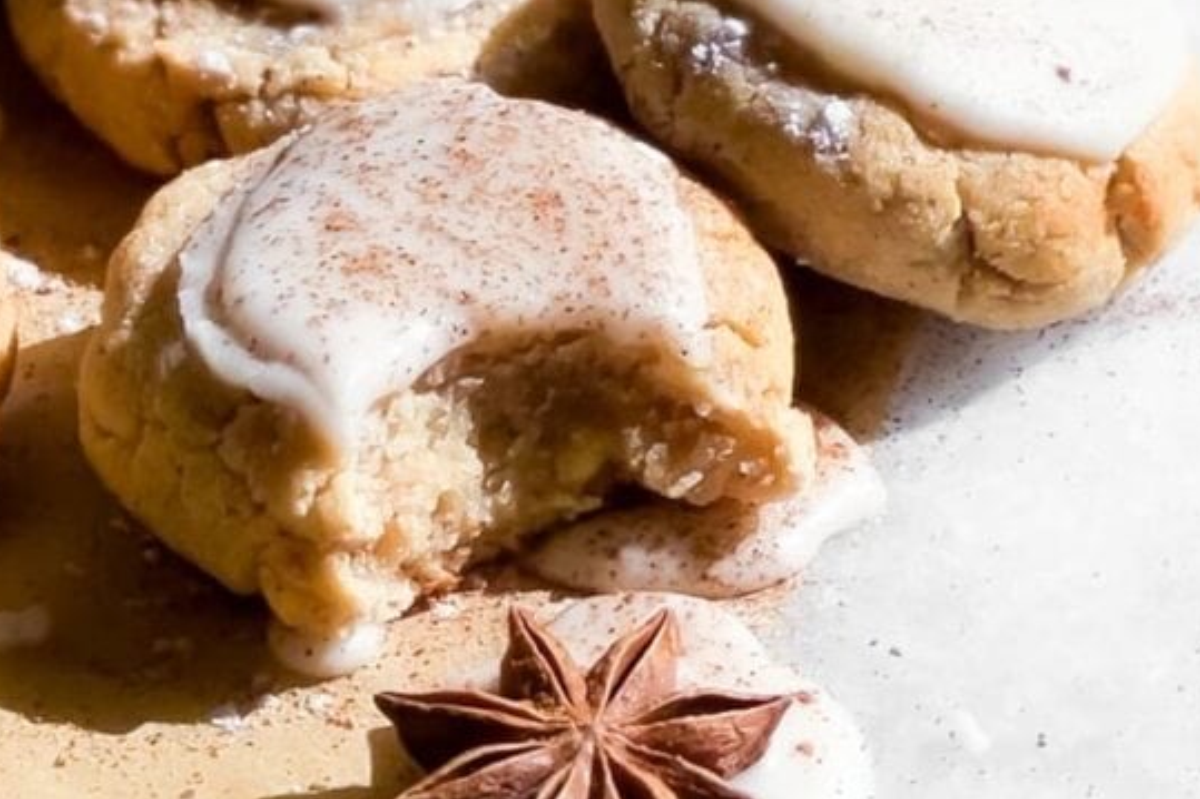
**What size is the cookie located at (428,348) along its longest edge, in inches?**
It measures roughly 2.0 in.

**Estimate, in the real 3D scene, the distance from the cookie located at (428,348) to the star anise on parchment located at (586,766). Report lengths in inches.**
approx 1.2 in

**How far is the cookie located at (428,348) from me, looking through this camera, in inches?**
The camera is 12.8 in from the cookie located at (428,348).

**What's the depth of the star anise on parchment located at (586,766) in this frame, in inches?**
I'd estimate 12.4 in.

